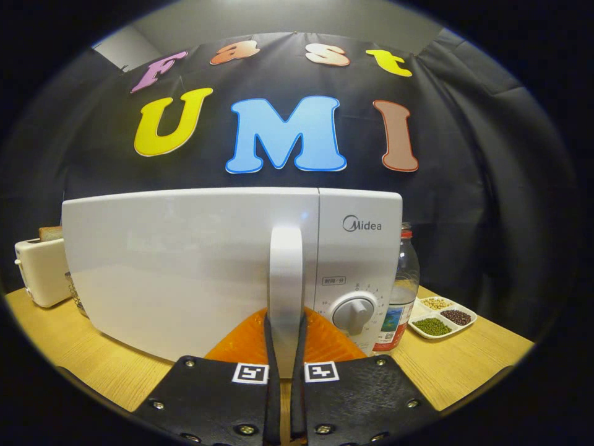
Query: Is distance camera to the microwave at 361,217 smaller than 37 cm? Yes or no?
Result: yes
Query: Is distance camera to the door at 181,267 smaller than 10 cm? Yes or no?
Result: no
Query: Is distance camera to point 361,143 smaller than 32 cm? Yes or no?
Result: no
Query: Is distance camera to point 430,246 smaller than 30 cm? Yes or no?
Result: no
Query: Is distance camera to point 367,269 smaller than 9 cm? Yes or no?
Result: no
